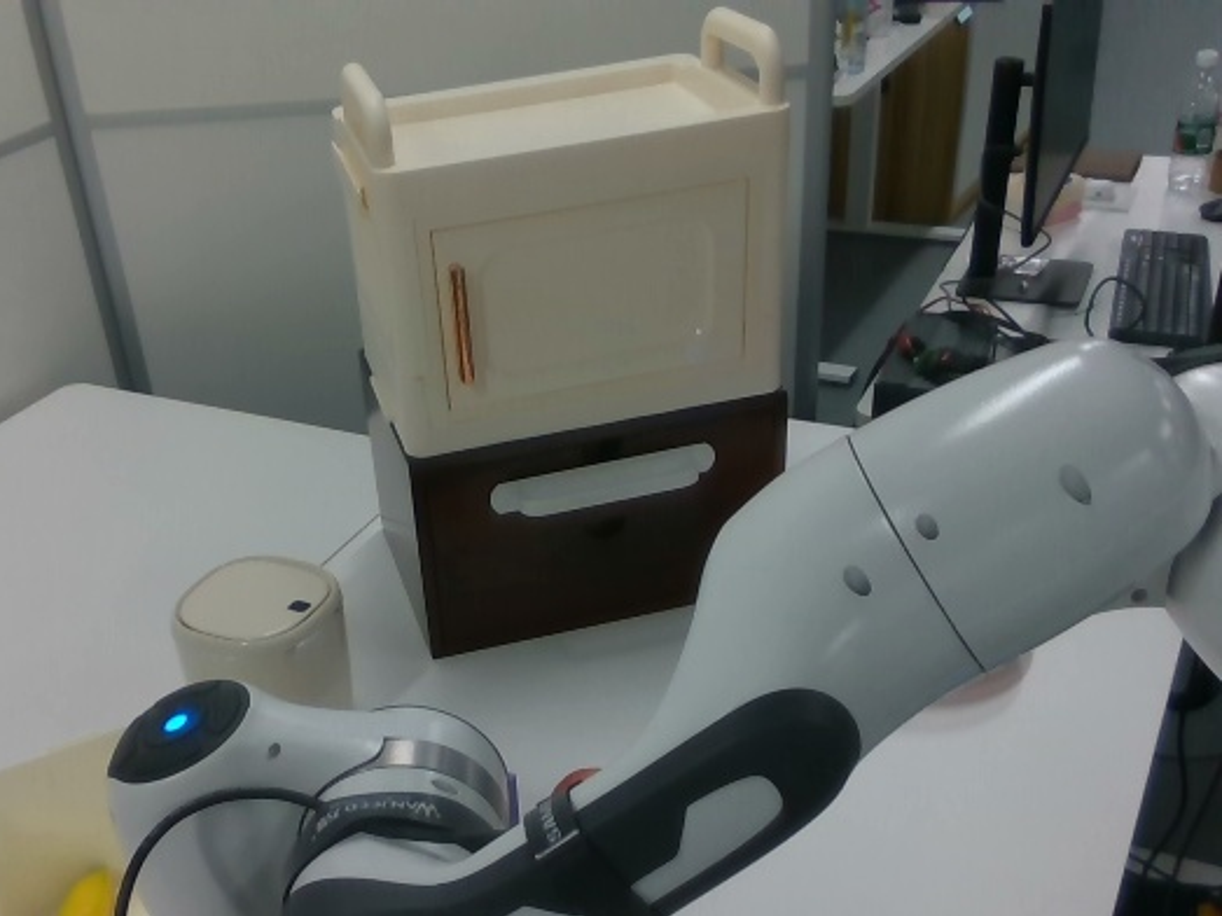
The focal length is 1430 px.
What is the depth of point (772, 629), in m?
0.533
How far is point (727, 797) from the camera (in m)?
0.526
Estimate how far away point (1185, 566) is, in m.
0.551
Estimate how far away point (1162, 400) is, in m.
0.514
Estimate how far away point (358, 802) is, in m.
0.607
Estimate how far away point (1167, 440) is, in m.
0.508
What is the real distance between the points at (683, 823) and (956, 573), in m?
0.136
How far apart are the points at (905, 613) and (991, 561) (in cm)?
3.6
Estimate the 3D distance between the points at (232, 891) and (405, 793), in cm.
9.3
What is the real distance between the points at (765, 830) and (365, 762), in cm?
18.2
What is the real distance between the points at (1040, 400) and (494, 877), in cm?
26.8
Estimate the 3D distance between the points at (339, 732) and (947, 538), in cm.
27.3
